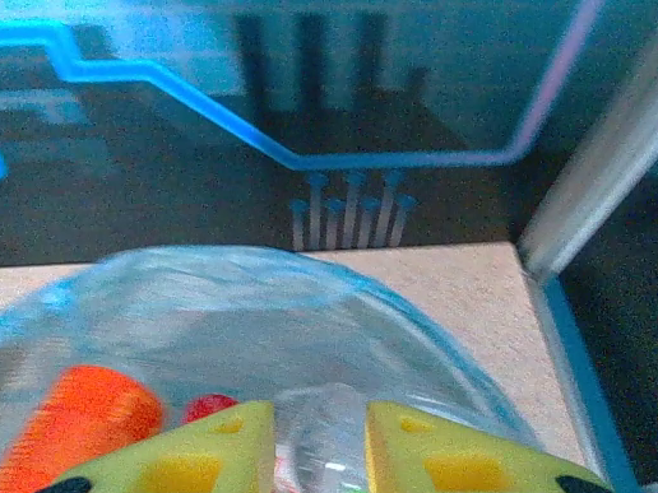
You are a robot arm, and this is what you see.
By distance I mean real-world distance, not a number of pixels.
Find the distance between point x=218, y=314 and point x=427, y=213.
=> 34.0cm
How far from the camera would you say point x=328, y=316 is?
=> 25.1cm
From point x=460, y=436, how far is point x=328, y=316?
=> 17.7cm
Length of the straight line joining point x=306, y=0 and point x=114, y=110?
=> 17.5cm
